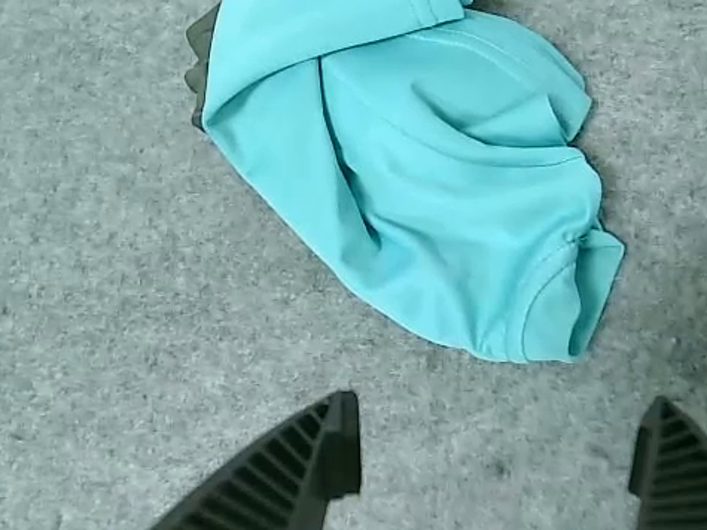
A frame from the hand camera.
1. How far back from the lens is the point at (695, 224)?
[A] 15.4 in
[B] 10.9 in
B
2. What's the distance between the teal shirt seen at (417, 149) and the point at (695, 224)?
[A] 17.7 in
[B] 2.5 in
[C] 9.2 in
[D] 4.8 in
D
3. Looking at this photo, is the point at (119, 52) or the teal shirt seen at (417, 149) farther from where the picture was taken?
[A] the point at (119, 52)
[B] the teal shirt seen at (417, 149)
A
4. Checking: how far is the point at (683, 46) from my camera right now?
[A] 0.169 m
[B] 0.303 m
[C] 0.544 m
B
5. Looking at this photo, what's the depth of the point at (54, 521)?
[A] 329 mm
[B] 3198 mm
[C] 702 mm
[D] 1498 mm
A
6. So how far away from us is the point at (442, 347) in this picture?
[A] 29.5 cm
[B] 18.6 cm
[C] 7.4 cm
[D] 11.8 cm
A
